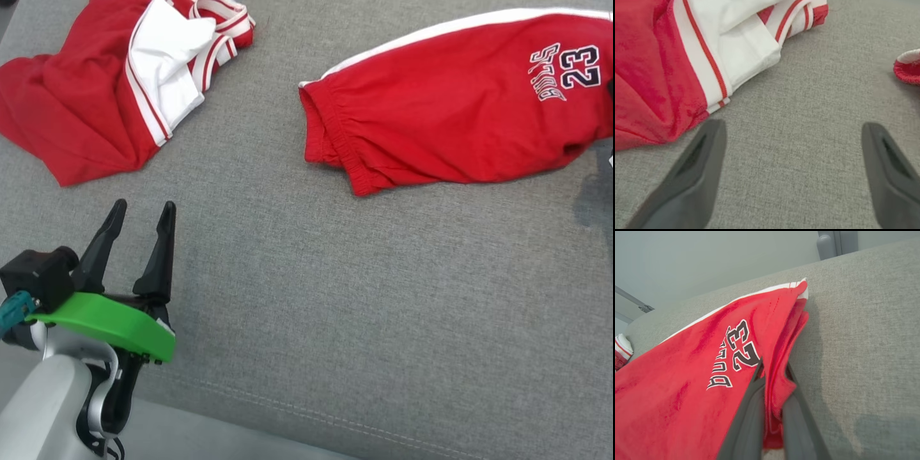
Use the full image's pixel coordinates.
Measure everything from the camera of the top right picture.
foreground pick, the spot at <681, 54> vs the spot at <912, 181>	The spot at <912, 181>.
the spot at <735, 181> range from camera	18.0 centimetres.
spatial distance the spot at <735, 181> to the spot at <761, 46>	9.3 centimetres.
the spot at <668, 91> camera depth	18.6 centimetres.
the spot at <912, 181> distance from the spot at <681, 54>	16.1 centimetres.
